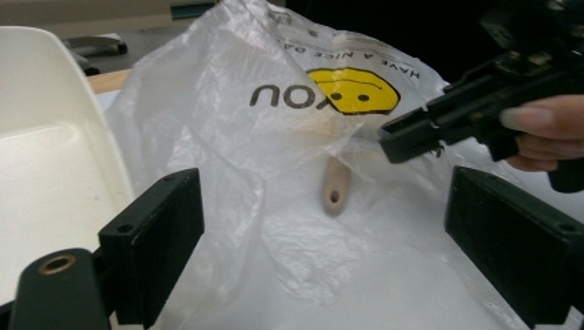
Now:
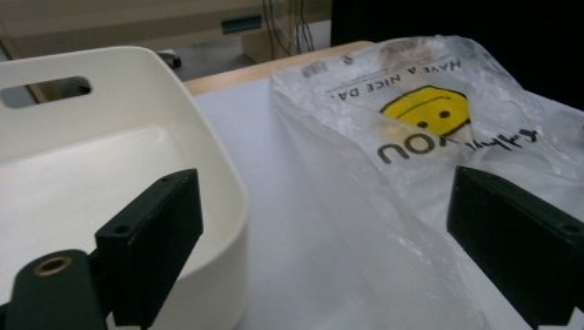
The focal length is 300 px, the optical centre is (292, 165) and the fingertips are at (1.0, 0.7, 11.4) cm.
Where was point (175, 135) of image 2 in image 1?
[89, 135]
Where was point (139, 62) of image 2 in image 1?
[36, 47]
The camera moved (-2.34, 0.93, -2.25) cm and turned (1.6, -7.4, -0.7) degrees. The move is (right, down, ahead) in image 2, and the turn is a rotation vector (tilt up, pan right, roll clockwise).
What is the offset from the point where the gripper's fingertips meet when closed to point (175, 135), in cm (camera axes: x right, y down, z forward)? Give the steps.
Same point in image 1: (89, 135)
Lens distortion: small
With the camera's turn undone = (89, 135) rotated by (-1.6, 7.4, 0.7) degrees = (142, 143)
Shift in x = 142 − 175 = -33 px
Pixels from centre = 142 − 292 = -150 px
Depth = (focal length × move right − pixels from centre × move ahead) / shift = (300 × (-2.34) − (-150) × (-2.25)) / (-33) = (-702 − 337.5) / (-33) = -1039.5 / (-33) = 31.5 cm
Right of the camera = (x − centre x) × depth / focal length = (175 − 292) × 31.5 / 300 = -12.3 cm
Down from the camera = (y − centre y) × depth / focal length = (135 − 165) × 31.5 / 300 = -3.1 cm
From the fingertips = (right, down, depth) − fingertips = (-12.3, -3.1, 31.5) − (1.0, 0.7, 11.4) = (-13.3, -3.8, 20.1) cm
Is that point where the fingertips would close? no
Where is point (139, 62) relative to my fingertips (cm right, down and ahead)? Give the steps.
Same point in image 1: (36, 47)
Lens distortion: small
With the camera's turn undone = (36, 47) rotated by (-1.6, 7.4, 0.7) degrees = (100, 64)
Shift in x = 100 − 139 = -39 px
Pixels from centre = 100 − 292 = -192 px
Depth = (focal length × move right − pixels from centre × move ahead) / shift = (300 × (-2.34) − (-192) × (-2.25)) / (-39) = (-702 − 432) / (-39) = -1134 / (-39) = 29.1 cm
Right of the camera = (x − centre x) × depth / focal length = (139 − 292) × 29.1 / 300 = -14.8 cm
Down from the camera = (y − centre y) × depth / focal length = (62 − 165) × 29.1 / 300 = -10.0 cm
From the fingertips = (right, down, depth) − fingertips = (-14.8, -10.0, 29.1) − (1.0, 0.7, 11.4) = (-15.8, -10.7, 17.7) cm
Is that point where the fingertips would close? no
